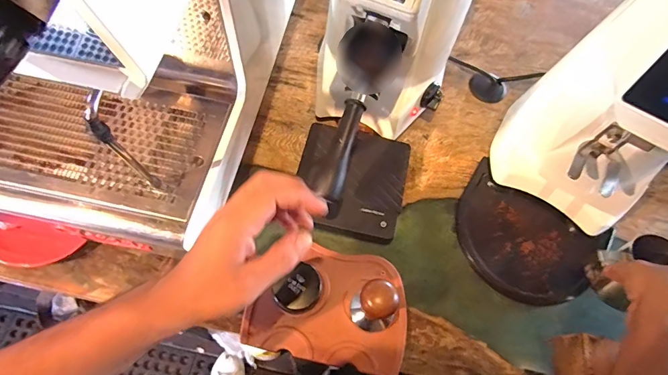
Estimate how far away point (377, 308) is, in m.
0.456
